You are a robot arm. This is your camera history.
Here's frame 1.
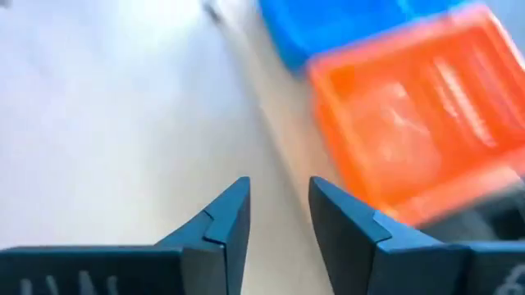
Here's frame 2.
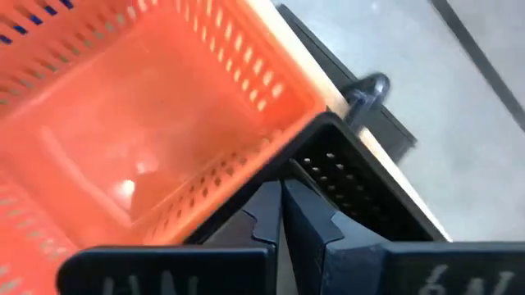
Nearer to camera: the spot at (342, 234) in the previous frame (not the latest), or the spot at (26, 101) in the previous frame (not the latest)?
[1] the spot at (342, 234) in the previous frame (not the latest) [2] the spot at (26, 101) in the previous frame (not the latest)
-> 1
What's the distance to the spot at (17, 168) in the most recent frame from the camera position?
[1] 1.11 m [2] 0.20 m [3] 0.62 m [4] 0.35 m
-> 2
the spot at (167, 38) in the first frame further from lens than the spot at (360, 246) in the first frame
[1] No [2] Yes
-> 2
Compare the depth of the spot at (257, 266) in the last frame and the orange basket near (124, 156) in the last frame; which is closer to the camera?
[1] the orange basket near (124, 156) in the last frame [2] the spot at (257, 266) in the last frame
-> 2
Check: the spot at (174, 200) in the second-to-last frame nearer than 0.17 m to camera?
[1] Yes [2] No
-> 2
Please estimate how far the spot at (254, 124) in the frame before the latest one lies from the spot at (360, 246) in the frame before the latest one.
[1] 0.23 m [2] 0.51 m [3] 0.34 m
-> 1
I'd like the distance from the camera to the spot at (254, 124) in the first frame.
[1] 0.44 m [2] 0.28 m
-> 2
